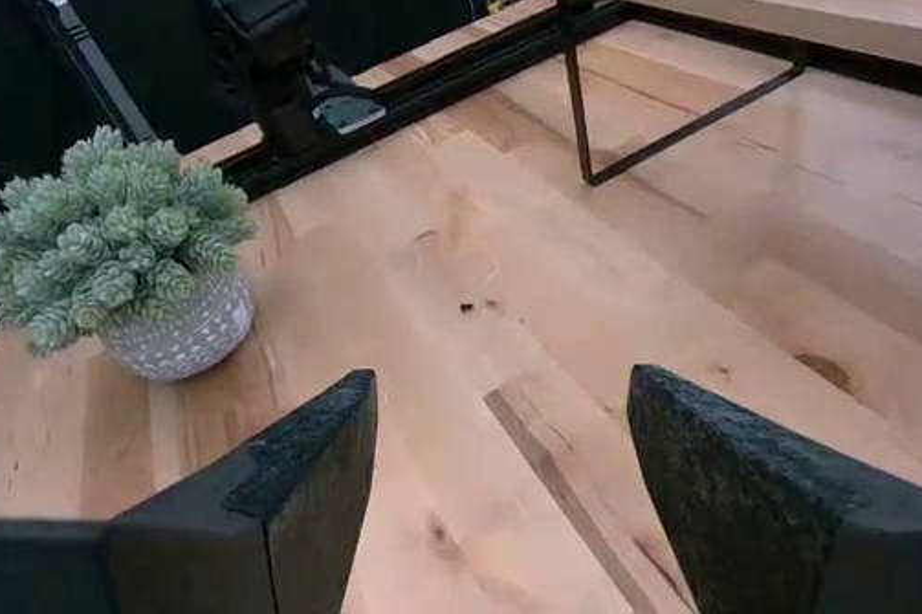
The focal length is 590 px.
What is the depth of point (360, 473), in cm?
9.1
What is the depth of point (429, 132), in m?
0.555
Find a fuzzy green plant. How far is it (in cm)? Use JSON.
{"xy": [107, 237], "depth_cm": 31.4}
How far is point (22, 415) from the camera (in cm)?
41.6
